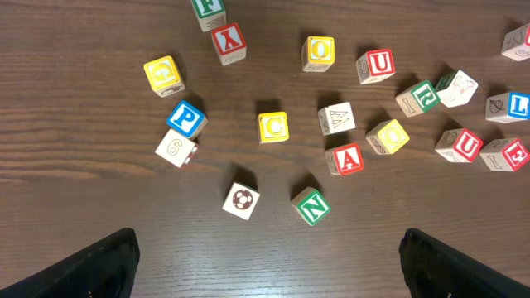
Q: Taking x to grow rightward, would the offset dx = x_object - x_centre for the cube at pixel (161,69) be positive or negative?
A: negative
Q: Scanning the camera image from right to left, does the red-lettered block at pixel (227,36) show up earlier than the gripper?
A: no
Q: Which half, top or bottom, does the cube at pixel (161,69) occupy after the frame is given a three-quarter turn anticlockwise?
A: top
